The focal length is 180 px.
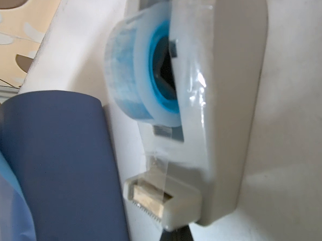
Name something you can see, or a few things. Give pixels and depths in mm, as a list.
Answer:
- grey-white tape dispenser [206,92]: 66 mm

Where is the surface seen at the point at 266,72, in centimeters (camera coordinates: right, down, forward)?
(5.3, -2.2, 8.5)

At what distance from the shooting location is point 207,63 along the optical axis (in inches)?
2.49

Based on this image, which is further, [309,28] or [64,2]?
[64,2]

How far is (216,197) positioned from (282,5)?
3.55 inches

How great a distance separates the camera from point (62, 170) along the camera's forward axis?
0.15 m

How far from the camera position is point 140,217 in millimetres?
160

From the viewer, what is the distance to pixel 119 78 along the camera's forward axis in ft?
0.23

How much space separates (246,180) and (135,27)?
0.09 metres

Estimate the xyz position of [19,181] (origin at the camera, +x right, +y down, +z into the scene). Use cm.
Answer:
(-10.3, 4.2, 14.2)

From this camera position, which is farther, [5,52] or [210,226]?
[5,52]

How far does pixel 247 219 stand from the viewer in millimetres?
93

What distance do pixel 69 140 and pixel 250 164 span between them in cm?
14.6

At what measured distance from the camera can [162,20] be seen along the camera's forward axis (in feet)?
0.22

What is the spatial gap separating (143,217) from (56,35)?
35.3 centimetres

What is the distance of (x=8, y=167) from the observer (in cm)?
14.6

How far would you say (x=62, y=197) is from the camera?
14.6 centimetres

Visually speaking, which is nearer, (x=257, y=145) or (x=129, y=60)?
(x=129, y=60)
